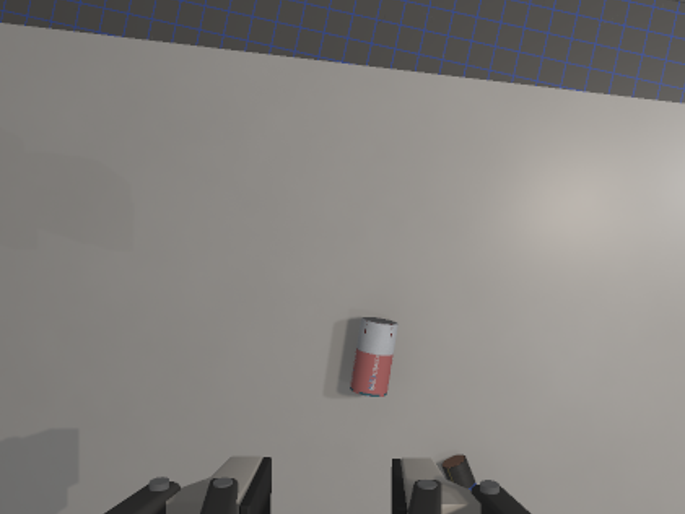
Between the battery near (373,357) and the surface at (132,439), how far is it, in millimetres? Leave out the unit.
186
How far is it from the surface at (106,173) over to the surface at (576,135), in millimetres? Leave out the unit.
334
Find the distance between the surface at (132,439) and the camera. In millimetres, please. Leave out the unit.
423
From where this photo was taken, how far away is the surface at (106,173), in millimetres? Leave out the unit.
417
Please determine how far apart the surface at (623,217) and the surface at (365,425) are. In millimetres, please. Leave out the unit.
237
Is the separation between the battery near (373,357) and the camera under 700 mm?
Yes.
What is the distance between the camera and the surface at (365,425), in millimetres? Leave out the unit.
413
